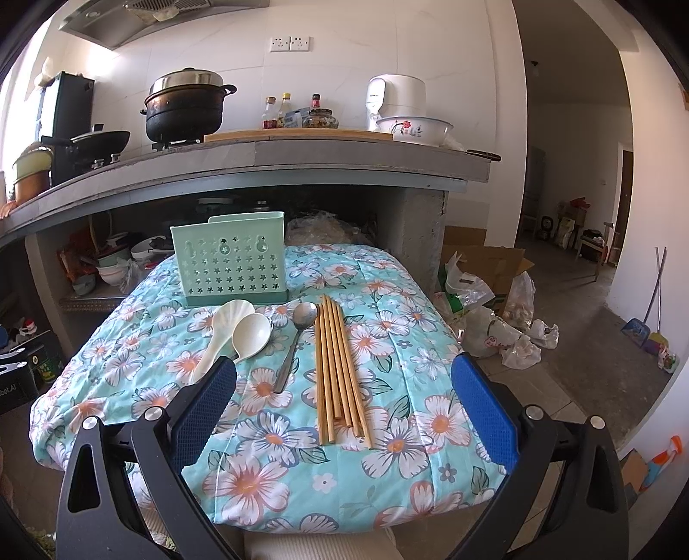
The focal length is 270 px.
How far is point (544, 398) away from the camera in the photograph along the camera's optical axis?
76.9cm

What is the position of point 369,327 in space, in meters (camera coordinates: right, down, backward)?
(0.038, 0.057, -0.355)

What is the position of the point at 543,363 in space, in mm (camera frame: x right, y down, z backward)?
(969, 380, -959)

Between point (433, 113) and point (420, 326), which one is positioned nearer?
point (420, 326)

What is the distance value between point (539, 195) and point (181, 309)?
5.035 m

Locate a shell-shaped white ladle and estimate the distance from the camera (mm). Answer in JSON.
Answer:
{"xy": [215, 336], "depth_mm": 329}

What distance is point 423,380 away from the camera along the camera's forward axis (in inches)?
10.41

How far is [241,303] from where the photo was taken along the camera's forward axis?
39.5cm

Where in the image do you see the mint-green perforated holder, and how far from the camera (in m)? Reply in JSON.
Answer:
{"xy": [233, 263], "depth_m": 0.386}

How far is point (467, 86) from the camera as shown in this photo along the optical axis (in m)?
0.957

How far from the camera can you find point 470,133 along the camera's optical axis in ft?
3.536

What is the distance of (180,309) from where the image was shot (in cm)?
39.3

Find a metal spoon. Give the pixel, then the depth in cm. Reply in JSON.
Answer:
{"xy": [300, 325], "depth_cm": 36.5}

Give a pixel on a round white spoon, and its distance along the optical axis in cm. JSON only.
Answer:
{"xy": [252, 330], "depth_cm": 32.9}

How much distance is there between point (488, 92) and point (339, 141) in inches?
45.63

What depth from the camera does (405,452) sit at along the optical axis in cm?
19.0

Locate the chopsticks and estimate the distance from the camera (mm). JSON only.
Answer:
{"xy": [336, 371], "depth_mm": 286}

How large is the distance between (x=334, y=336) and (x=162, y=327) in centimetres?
26.7

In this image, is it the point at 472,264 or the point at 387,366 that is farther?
the point at 472,264

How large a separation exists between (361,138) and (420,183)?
206 mm

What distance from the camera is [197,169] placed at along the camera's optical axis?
49.1 centimetres

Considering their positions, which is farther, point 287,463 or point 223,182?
point 223,182
